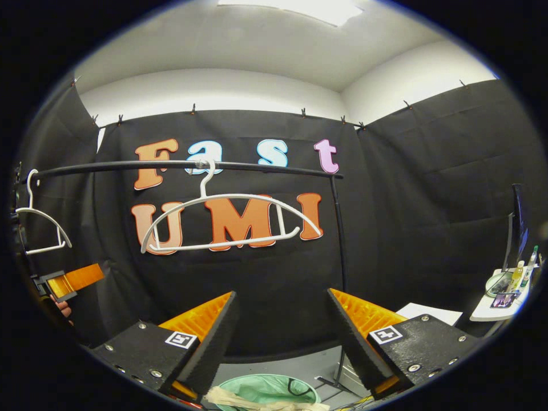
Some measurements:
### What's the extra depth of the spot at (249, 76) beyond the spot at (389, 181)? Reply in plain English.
Roughly 54.1 centimeters.

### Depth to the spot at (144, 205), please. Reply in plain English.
Roughly 83.2 centimeters from the viewpoint.

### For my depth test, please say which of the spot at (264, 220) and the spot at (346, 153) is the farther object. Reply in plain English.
The spot at (346, 153) is deeper.

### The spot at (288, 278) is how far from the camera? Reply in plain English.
I'd say 99.8 centimeters.

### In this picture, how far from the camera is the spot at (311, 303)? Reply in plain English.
I'd say 99.9 centimeters.

